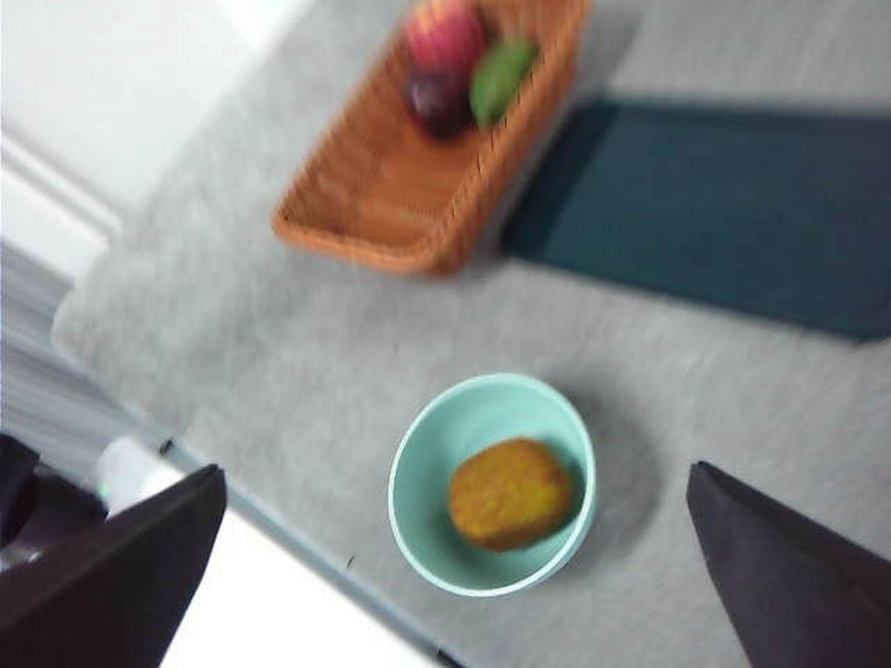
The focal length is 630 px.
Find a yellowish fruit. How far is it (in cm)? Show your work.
Location: (511, 490)
Edges: (453, 524), (564, 468)
Size in the image = sqrt((564 - 453)^2 + (524 - 468)^2) = 124 px
Real size ≈ 6.9 cm
Depth = focal length * real size / size in the image = 630 * 6.9 / 124 = 35.1 cm
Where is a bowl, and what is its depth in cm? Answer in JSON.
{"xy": [419, 508], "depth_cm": 36.6}
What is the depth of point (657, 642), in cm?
31.3
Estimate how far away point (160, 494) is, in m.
0.11
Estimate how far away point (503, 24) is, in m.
0.56
